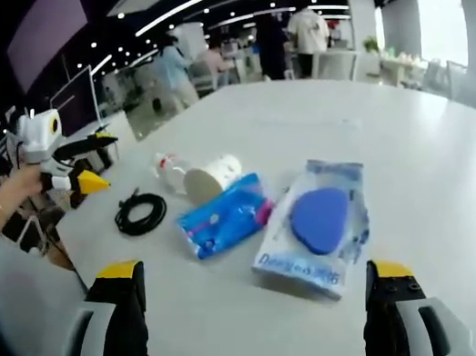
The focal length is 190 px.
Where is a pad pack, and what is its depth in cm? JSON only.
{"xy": [227, 218], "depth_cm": 25.1}
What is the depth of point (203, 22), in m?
3.976
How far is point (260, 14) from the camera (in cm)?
203.0
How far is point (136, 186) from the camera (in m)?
0.402
